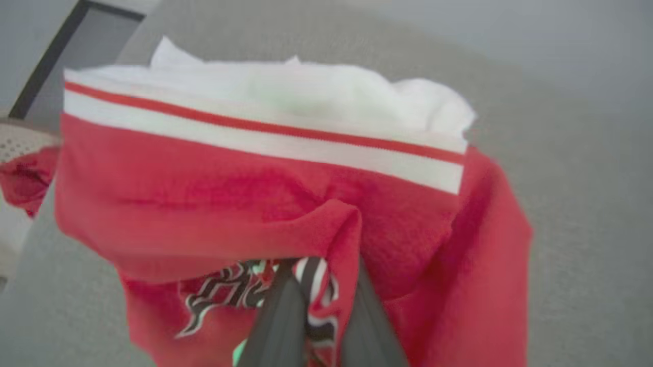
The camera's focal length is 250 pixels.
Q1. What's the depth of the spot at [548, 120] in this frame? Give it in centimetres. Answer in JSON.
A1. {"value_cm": 19}

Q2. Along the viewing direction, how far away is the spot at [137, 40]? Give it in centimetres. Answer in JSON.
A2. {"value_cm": 20}

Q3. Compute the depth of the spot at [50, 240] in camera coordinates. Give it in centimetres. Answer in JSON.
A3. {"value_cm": 17}

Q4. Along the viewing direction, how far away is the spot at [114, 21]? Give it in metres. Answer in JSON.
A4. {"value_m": 0.59}

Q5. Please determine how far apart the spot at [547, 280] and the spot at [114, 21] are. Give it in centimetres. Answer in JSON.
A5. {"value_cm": 91}

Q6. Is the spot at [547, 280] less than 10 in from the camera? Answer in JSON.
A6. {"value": true}

